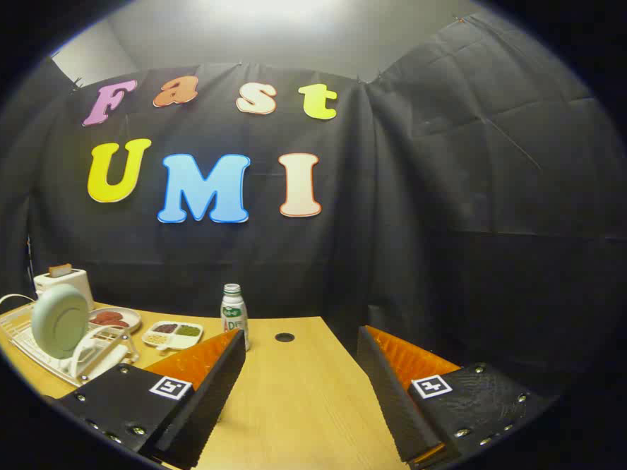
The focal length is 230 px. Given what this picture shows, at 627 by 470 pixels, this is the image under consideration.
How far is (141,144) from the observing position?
69.9cm

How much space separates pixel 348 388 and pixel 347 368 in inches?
3.02

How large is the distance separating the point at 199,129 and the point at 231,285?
0.769 m

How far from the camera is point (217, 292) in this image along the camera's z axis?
0.788 metres

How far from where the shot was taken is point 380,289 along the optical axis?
2.814 ft

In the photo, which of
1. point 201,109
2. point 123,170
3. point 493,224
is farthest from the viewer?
point 201,109

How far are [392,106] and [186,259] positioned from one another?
3.679 feet

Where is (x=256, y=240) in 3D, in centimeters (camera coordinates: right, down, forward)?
(-21.4, 2.2, 85.5)

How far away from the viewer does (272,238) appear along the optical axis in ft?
2.872

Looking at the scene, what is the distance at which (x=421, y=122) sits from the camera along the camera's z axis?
69.5 centimetres

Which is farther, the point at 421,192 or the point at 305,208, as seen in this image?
the point at 305,208

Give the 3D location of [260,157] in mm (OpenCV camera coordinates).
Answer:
(-213, -367, 881)

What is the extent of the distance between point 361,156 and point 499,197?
682mm

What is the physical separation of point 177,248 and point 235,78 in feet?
3.186

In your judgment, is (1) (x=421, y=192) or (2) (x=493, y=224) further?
(1) (x=421, y=192)

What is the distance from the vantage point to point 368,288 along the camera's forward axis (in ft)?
3.031

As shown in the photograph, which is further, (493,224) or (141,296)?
(141,296)

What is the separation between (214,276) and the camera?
0.790 metres

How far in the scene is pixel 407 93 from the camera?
0.752m

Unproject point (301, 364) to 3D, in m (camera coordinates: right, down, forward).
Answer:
(-0.023, 0.317, 0.422)

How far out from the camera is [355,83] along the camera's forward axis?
104.5 centimetres

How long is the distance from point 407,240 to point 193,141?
3.081 ft

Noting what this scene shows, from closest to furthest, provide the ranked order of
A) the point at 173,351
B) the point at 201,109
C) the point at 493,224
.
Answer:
1. the point at 173,351
2. the point at 493,224
3. the point at 201,109
